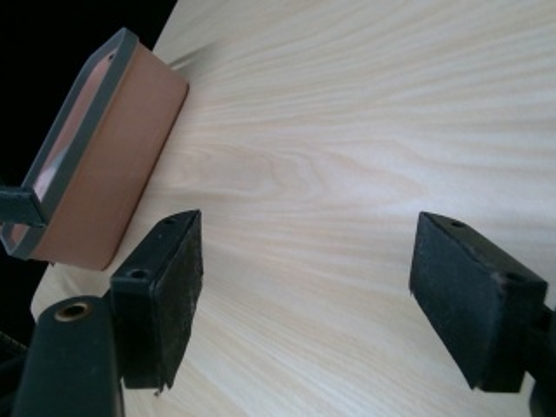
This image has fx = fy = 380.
Length of the straight line joining point [198, 334] and point [343, 304]?
[A] 38.7 centimeters [B] 17.4 centimeters [C] 25.9 centimeters [D] 11.7 centimeters
[D] 11.7 centimeters

Measure the straight-line distance from point [318, 195] to point [153, 131].
[A] 26.8 centimeters [B] 54.7 centimeters [C] 227.6 centimeters [D] 111.6 centimeters
[A] 26.8 centimeters

What's nearer the camera in this picture, point [343, 304] or point [198, 334]?
[A] point [198, 334] [B] point [343, 304]
[B] point [343, 304]

Determine whether point [153, 131] is located at a distance greater than 20 centimeters from the camera.
[A] No [B] Yes
[B] Yes

Which is closer to the camera if you compare point [391, 285] and point [221, 66]?
[A] point [391, 285] [B] point [221, 66]
[A] point [391, 285]

Tell me the distance between point [485, 292] and point [391, 285].
[A] 10.2 centimeters [B] 36.9 centimeters [C] 15.7 centimeters [D] 24.1 centimeters
[A] 10.2 centimeters

please estimate depth for point [485, 292]
[A] 2.4 centimeters [B] 1.4 centimeters [C] 6.8 centimeters [D] 4.0 centimeters
[C] 6.8 centimeters

Tell me the distance from the camera to point [318, 195].
[A] 22.2 centimeters [B] 46.7 centimeters
[A] 22.2 centimeters

